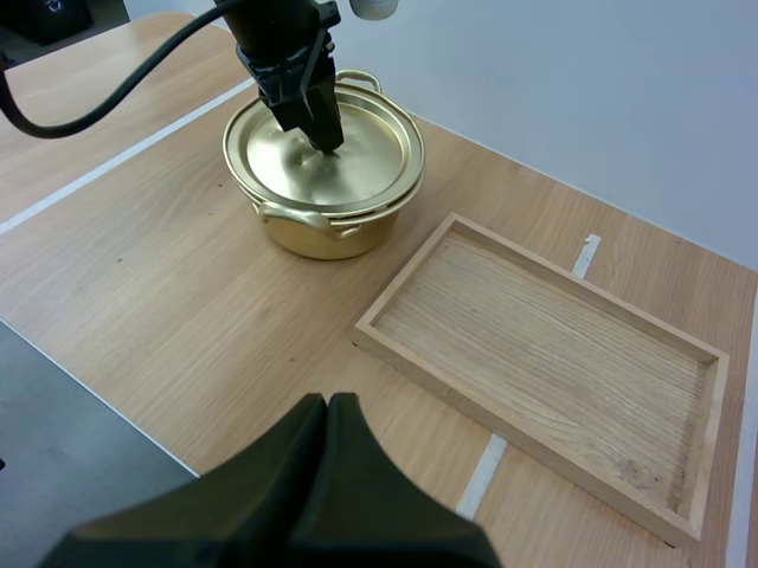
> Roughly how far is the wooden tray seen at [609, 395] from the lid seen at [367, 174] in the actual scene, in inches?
10.2 in
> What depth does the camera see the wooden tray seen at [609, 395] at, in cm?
35.2 cm
